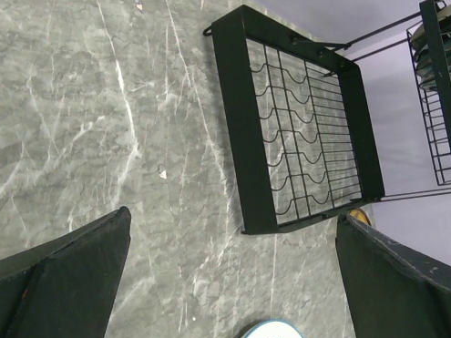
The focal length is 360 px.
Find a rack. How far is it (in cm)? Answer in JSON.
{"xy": [303, 140], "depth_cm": 60.7}
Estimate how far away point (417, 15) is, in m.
0.535
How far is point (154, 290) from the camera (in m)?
0.354
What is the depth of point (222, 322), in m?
0.417
